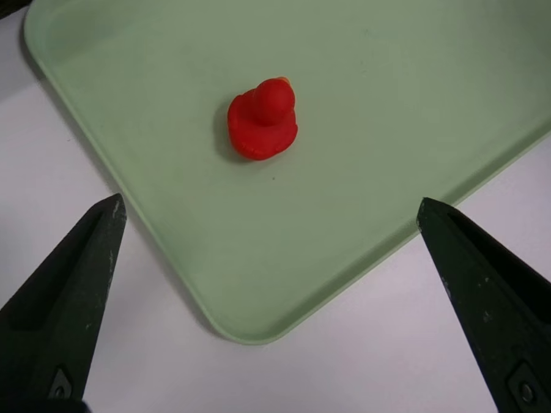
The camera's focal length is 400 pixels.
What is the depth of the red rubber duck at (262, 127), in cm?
24.3
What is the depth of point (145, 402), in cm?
24.2
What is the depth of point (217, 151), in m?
0.266
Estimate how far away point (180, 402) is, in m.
0.245
